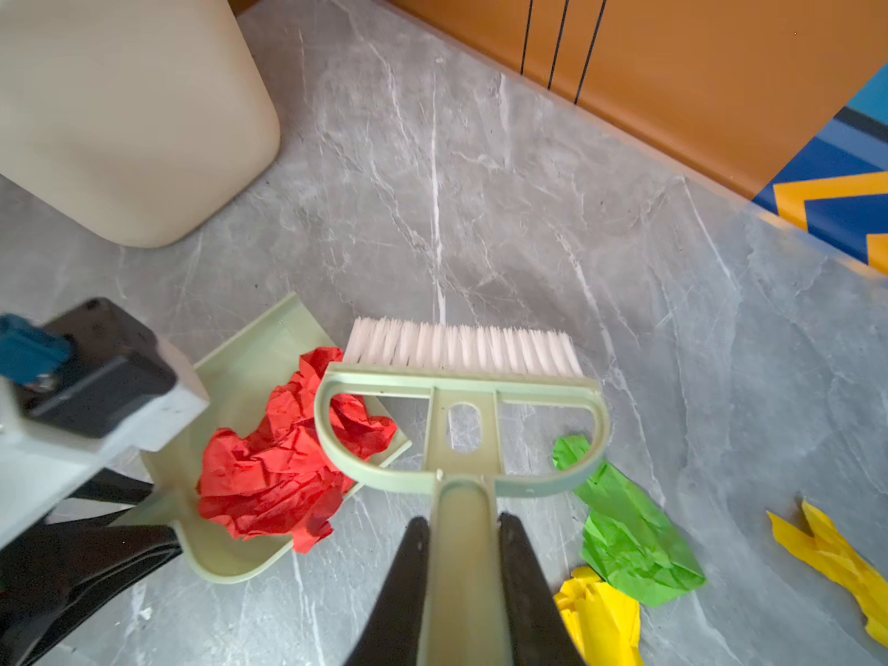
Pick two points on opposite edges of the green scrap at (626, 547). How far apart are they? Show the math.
Actual size ≈ 5.6 cm
Edge pixels: (599, 573), (664, 513)
Apparent size = sqrt((664 - 599)^2 + (573 - 513)^2) = 88 px
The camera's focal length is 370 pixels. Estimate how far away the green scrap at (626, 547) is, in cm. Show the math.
Depth = focal length * actual size / apparent size = 370 * 5.6 / 88 = 23.5 cm
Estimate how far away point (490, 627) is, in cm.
7.1
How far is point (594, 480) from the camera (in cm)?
24.8
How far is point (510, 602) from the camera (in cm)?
6.8
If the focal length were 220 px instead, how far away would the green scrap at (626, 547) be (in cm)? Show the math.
Depth = focal length * actual size / apparent size = 220 * 5.6 / 88 = 14.0 cm
